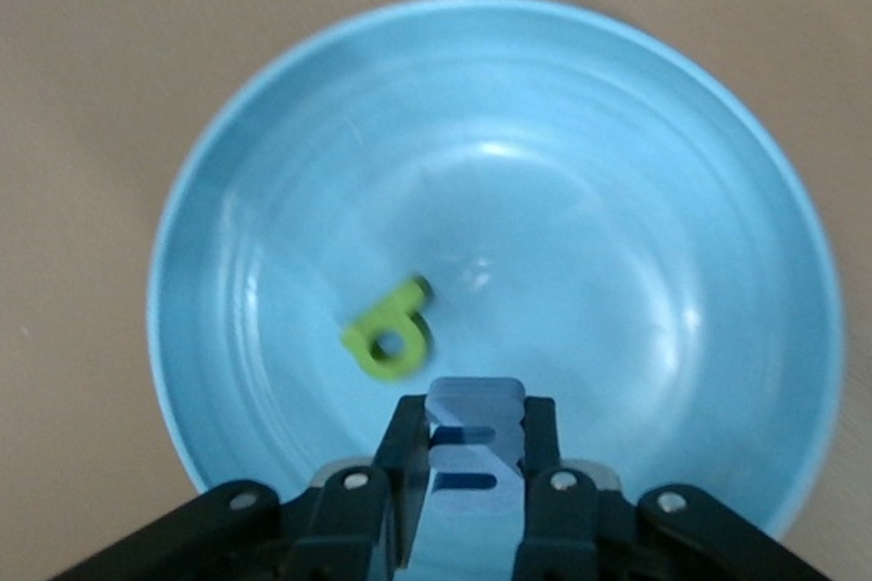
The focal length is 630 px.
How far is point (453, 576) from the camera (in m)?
0.21
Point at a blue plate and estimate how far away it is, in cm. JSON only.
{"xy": [615, 240], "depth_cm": 19.2}
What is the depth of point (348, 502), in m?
0.11
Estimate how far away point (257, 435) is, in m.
0.20
